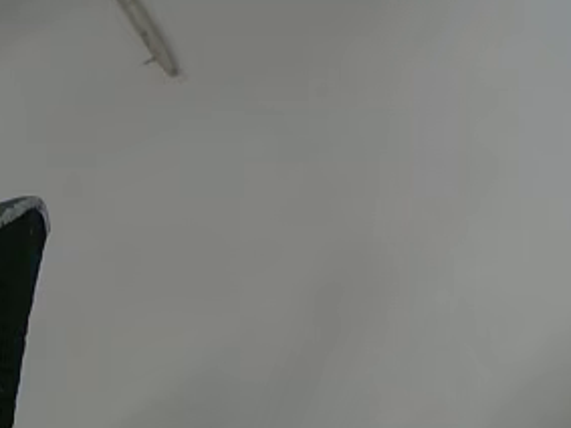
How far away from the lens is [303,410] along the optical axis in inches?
6.66

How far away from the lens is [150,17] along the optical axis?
9.04 inches

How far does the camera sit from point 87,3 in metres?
0.232

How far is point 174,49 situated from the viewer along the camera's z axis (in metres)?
0.224
